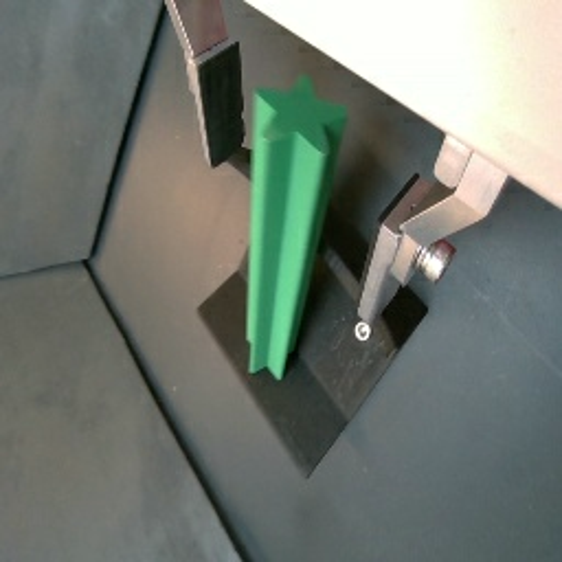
**Depth comparison between pixel column 558, row 286 and pixel column 88, row 20: which is farther?**
Pixel column 88, row 20.

**Depth comparison between pixel column 77, row 249 and pixel column 34, row 534: which is farther?**
Pixel column 77, row 249.

**How far away from the viewer does pixel column 170, row 409 sit? Round it.**
14 inches.

**Camera-to-pixel column 80, row 189 range? Round it.**
14 inches.

**Distance of pixel column 167, row 231 from the lens? Round it.**
13 inches.

**How far from pixel column 88, row 20 is pixel column 80, row 189? Round it.**
5 inches.

